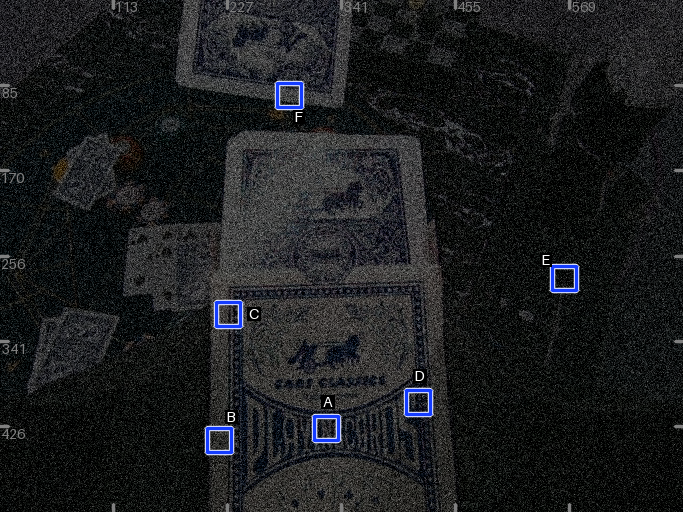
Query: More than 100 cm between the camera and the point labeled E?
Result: no
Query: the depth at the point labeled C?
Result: 11.6 cm
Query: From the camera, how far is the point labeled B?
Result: 10.8 cm
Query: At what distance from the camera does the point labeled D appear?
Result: 11.1 cm
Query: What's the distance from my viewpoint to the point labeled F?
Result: 16.4 cm
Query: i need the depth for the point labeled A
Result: 10.9 cm
